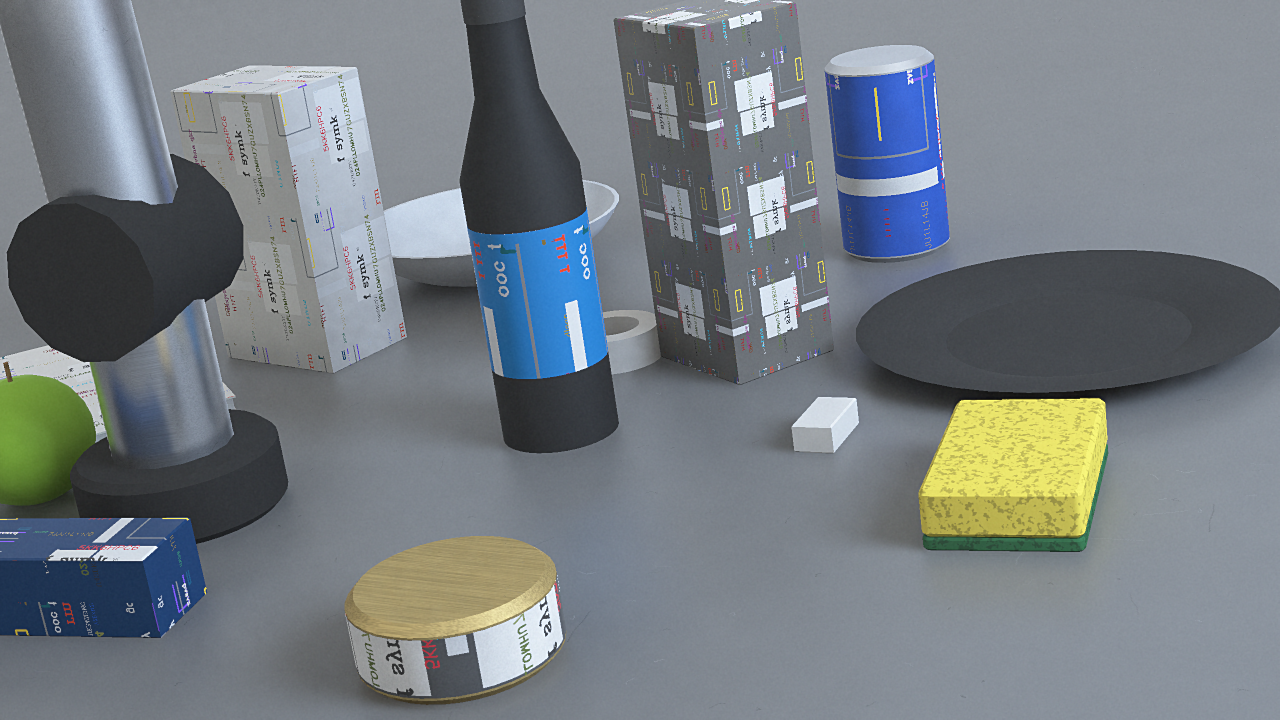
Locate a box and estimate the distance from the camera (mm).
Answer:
(297, 214), 1127 mm

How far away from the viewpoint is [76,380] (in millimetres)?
1177

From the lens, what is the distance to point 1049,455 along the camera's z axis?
2.752ft

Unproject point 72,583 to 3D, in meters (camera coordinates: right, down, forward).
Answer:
(-0.244, 0.096, 0.855)

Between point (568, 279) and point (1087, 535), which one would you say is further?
point (568, 279)

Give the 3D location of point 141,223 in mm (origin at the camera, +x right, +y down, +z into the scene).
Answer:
(-227, -62, 902)

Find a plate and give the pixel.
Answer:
[1070, 321]

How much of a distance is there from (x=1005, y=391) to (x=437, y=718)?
34.1cm

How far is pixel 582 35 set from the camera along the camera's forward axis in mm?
2108

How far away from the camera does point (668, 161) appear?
3.410ft

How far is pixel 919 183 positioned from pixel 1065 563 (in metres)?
0.434

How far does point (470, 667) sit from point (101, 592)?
0.638ft

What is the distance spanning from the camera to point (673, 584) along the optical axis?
2.736ft

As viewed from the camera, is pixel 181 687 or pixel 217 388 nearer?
pixel 181 687

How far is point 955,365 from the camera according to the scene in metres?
1.009

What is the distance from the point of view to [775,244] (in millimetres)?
1040

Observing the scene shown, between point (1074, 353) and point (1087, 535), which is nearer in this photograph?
point (1087, 535)

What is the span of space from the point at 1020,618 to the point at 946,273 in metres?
0.397

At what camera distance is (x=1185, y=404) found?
3.088 ft
